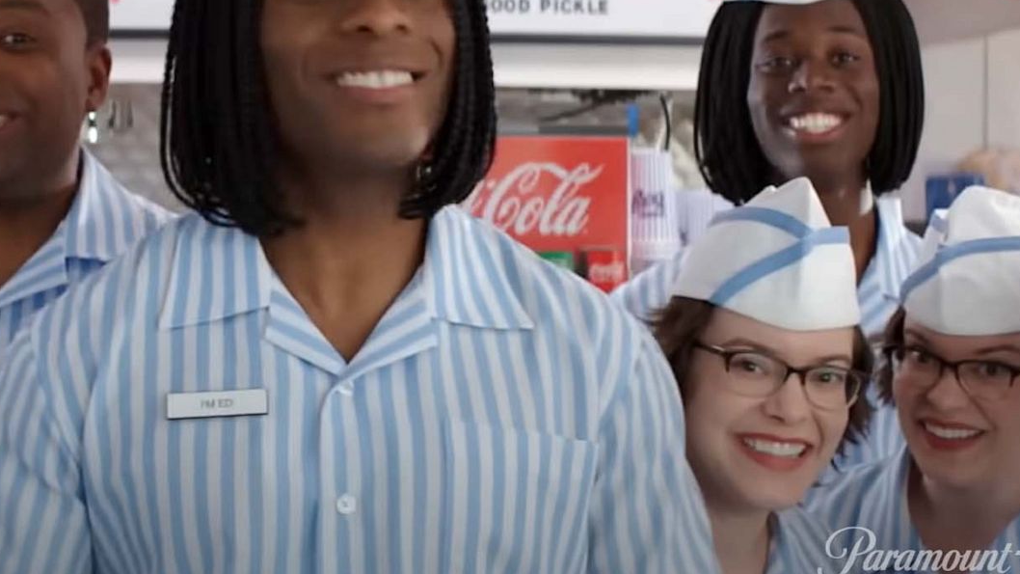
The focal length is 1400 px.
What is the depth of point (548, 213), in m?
2.574
